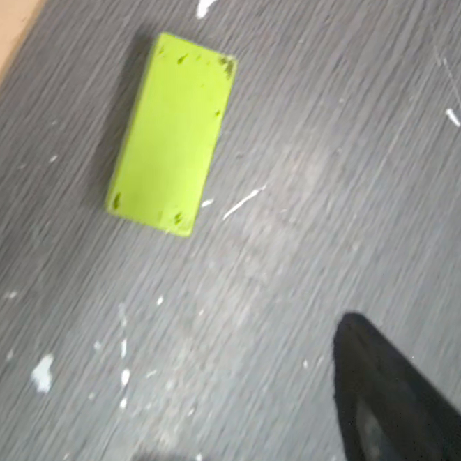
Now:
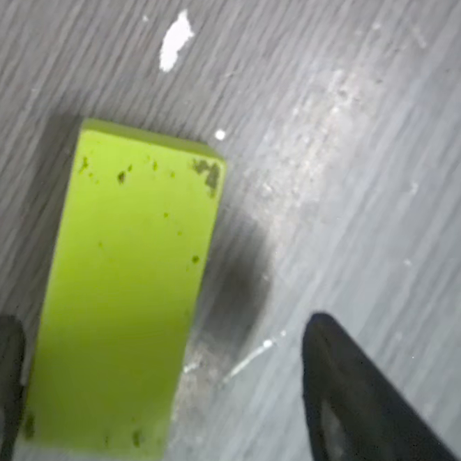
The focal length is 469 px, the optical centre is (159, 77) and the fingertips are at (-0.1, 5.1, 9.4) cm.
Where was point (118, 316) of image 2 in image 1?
[175, 139]
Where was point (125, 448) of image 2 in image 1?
[170, 223]
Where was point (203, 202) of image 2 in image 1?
[223, 81]
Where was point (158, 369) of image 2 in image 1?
[193, 173]
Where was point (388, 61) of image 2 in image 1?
[326, 26]
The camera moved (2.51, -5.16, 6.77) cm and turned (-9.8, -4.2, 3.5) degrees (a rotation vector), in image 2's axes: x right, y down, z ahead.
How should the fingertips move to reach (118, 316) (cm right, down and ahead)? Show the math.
Match in image 1: (175, 139)
Lens distortion: small
With the camera's turn undone = (175, 139) rotated by (9.8, 4.2, -3.5) degrees = (211, 56)
Disparity in y = 56 − 316 = -260 px
Pixels from centre = 56 − 77 = -21 px
Depth = (focal length × move down − pixels from centre × move ahead) ÷ disparity = (469 × (-5.16) − (-21) × 6.77) ÷ (-260) = (-2420.04 − (-142.17)) ÷ (-260) = -2277.87 ÷ (-260) = 8.8 cm
Right of the camera ≈ -0.8 cm
Down from the camera ≈ 4.2 cm
From the fingertips = (right, down, depth) − fingertips = (-0.8, 4.2, 8.8) − (-0.1, 5.1, 9.4) = (-0.7, -0.9, -0.6) cm
Between the fingers? maybe
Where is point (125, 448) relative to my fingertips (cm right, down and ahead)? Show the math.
Match in image 1: (170, 223)
Lens distortion: small
With the camera's turn undone = (170, 223) rotated by (9.8, 4.2, -3.5) degrees = (210, 137)
Disparity in y = 137 − 448 = -311 px
Pixels from centre = 137 − 77 = 60 px
Depth = (focal length × move down − pixels from centre × move ahead) ÷ disparity = (469 × (-5.16) − 60 × 6.77) ÷ (-311) = (-2420.04 − 406.2) ÷ (-311) = -2826.24 ÷ (-311) = 9.1 cm
Right of the camera ≈ -0.7 cm
Down from the camera ≈ 6.8 cm
From the fingertips = (right, down, depth) − fingertips = (-0.7, 6.8, 9.1) − (-0.1, 5.1, 9.4) = (-0.6, 1.7, -0.3) cm
Between the fingers? maybe
